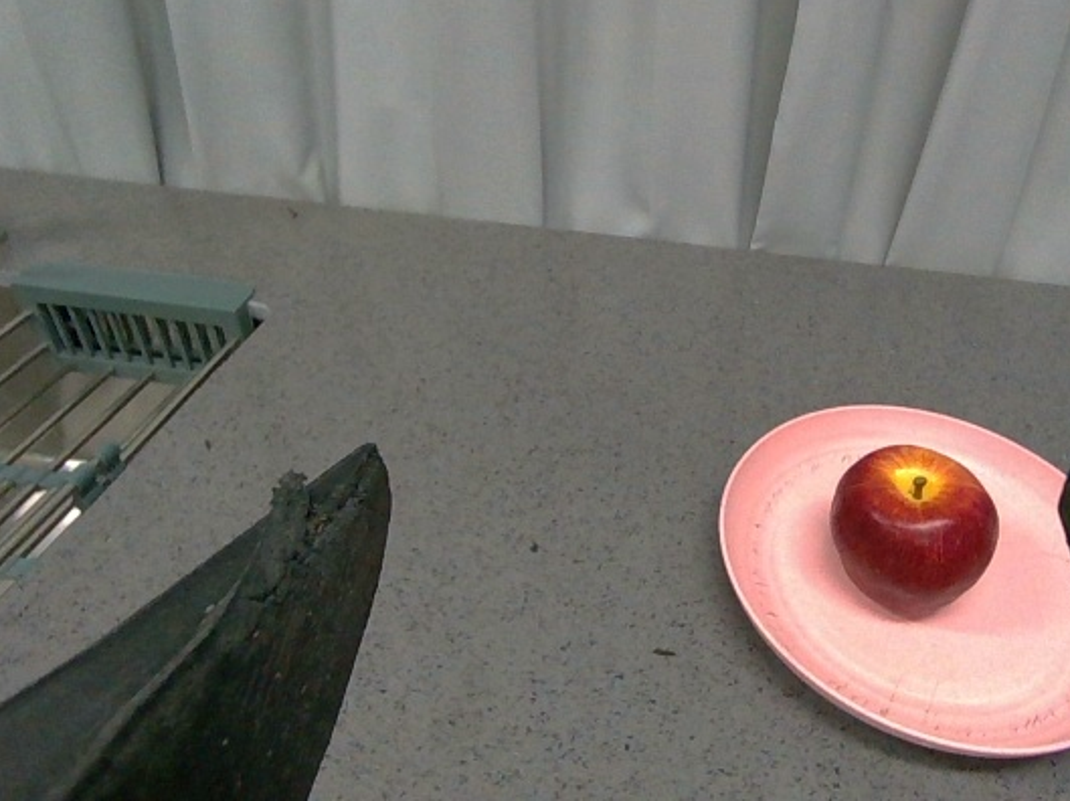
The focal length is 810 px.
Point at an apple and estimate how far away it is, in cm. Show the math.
Location: (913, 516)
Endpoints: (850, 466), (970, 586)
Span in the image = sqrt((970 - 850)^2 + (586 - 466)^2) = 170 px
Real span: about 8.0 cm
Depth = focal length * real span / span in the image = 810 * 8.0 / 170 = 38.1 cm
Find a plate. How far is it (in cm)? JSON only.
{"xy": [994, 678], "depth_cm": 39.5}
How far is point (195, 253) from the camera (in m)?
0.727
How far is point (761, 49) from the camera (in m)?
0.680
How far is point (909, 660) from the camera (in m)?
0.401
